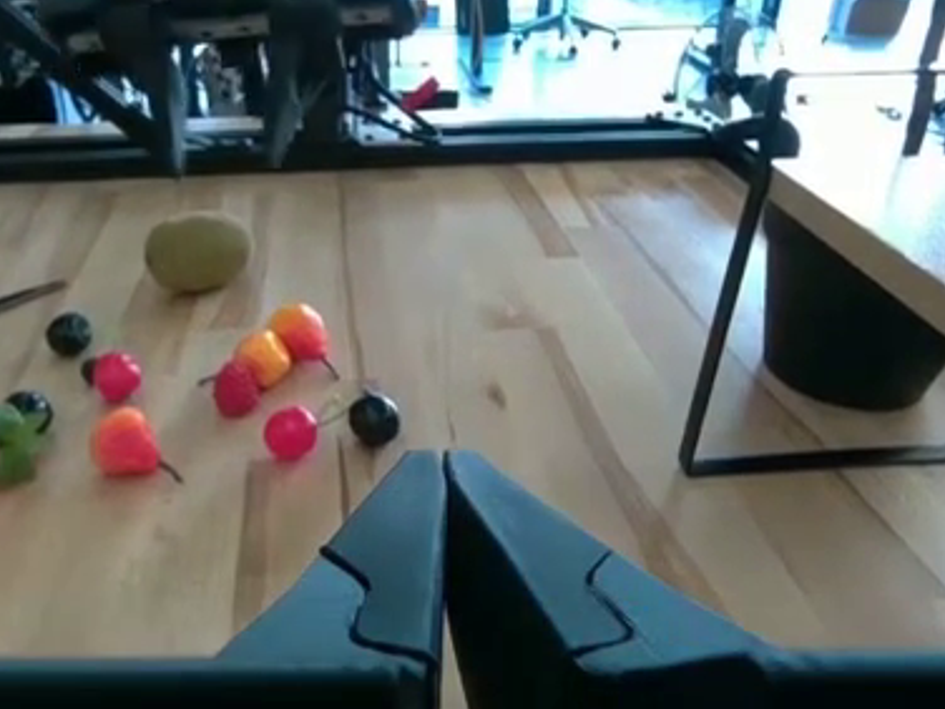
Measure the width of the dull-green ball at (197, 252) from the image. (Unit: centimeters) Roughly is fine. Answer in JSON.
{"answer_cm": 7}
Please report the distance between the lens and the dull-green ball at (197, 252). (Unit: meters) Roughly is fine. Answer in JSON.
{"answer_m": 0.52}
